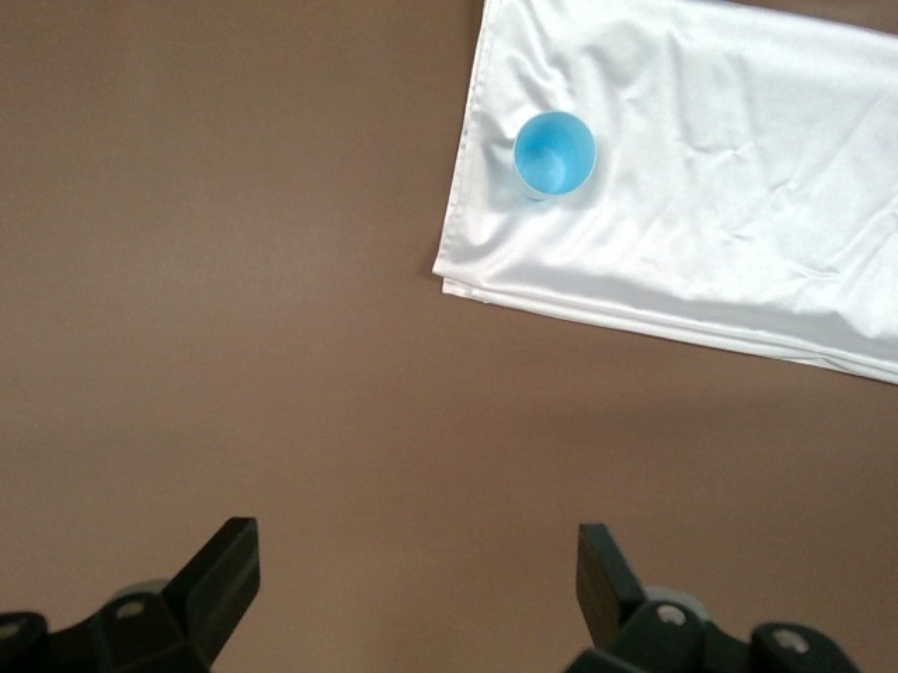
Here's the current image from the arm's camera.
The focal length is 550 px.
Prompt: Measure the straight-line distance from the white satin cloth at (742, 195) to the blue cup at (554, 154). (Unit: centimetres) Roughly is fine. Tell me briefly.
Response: It's about 21 cm.

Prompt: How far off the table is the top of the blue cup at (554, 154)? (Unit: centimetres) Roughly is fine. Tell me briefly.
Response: It reaches 6 cm.

